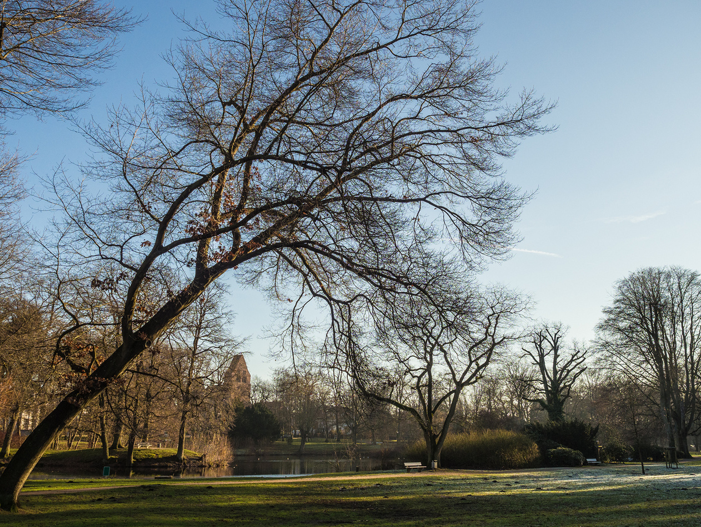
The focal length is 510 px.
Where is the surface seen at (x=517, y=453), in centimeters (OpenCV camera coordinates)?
(786, 891, 2403)

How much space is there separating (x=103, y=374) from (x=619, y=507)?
9.88m

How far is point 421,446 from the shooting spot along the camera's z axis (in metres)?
25.5

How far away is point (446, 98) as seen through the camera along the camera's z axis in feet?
32.5

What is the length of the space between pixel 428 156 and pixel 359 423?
622cm

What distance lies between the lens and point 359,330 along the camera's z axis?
9641mm

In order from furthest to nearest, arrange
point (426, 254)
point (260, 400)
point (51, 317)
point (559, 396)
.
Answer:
point (260, 400), point (559, 396), point (51, 317), point (426, 254)

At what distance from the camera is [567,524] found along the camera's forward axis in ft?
26.4

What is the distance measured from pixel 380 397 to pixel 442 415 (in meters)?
41.6

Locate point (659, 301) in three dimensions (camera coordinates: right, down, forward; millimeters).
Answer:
(19283, 2366, 31654)

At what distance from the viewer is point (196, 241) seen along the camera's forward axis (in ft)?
30.3

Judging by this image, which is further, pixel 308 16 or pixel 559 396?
pixel 559 396

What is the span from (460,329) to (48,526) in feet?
22.3

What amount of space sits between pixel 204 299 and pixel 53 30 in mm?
5760

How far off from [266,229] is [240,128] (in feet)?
8.47

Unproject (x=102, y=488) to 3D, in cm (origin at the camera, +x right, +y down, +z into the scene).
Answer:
(-574, 522, 1215)

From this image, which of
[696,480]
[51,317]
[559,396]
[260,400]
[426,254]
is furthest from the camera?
[260,400]

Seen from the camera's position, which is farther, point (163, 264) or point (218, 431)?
point (218, 431)

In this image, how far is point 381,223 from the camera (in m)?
8.52

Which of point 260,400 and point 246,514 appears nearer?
point 246,514

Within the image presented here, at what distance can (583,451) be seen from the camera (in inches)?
1087

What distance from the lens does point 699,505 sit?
961 centimetres

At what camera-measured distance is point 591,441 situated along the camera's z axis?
27.7 m
